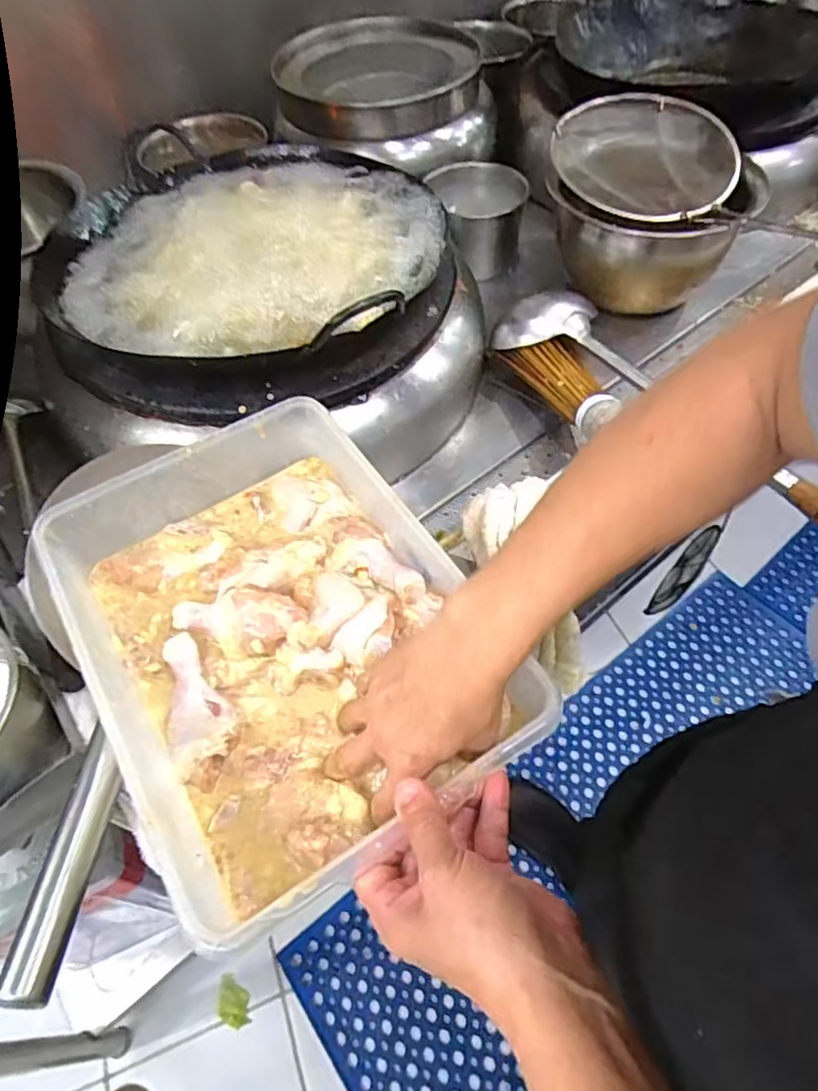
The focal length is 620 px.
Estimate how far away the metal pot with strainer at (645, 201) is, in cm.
83.2
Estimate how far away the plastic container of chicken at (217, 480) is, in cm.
48.5
